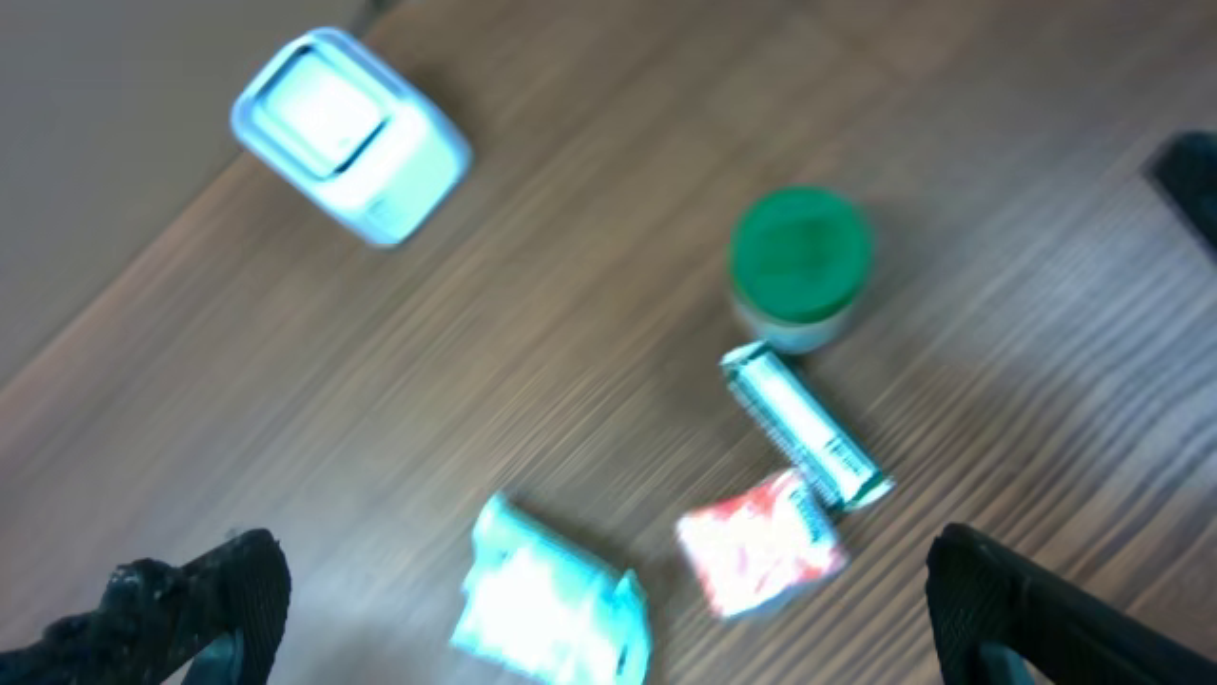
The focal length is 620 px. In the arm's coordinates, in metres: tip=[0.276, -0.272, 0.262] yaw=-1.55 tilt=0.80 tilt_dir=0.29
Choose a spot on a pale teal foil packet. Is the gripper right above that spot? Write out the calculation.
Pale teal foil packet: pixel (552, 621)
Spot straight below the gripper: (726, 547)
Error right in the picture ≈ -0.092 m
Error up in the picture ≈ -0.039 m
Picture right, in the arm's axes = (cos(yaw), sin(yaw)) = (cos(-1.55), sin(-1.55)) = (0.021, -1.000)
Picture up, in the arm's axes = (-sin(yaw), cos(yaw)) = (1.000, 0.021)
Move = error right × picture right + error up × picture up = -0.092 × (0.021, -1.000) + (-0.039) × (1.000, 0.021) = (-0.041, 0.091) m
Goal = tip + move = (0.276, -0.272) + (-0.041, 0.091) = (0.235, -0.181) m
Length of the move = √((-0.041)² + 0.091²) = 0.100 m
Lined up (within 0.02 m)? 0.100 ≥ 0.02, so no
